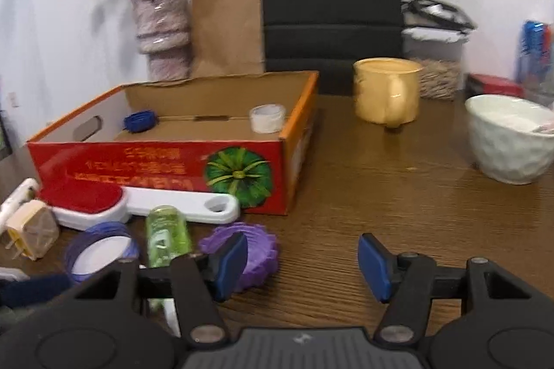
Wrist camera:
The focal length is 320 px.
A puck slides from the cream mug horizontally toward the left border of the image. Will it go over the image's central vertical line?
A) no B) yes

B) yes

If a point cloud filter discards everything beyond a cutoff distance, which of the cream mug or the purple toothed lid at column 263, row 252 could survive while the other is cut?
A) the purple toothed lid B) the cream mug

A) the purple toothed lid

If I poke the right side of the cream mug, as seen in the image, does it move closer to the purple toothed lid?
A) no B) yes

B) yes

Is it correct to say that the cream mug sits farther from the camera than the purple toothed lid?
A) yes B) no

A) yes

